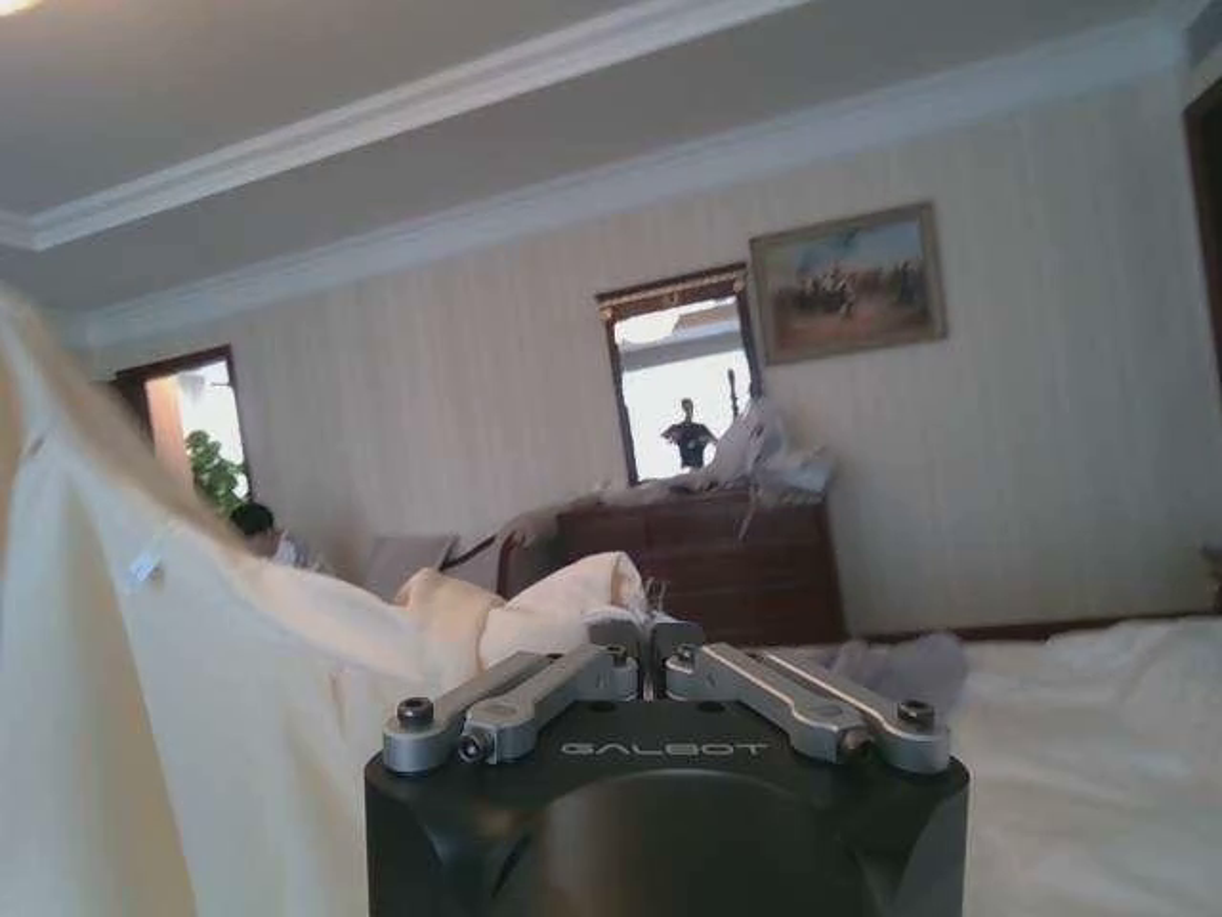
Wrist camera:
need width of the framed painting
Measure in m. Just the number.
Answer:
0.81
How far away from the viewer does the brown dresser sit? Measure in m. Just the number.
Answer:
3.19
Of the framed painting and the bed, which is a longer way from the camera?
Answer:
framed painting
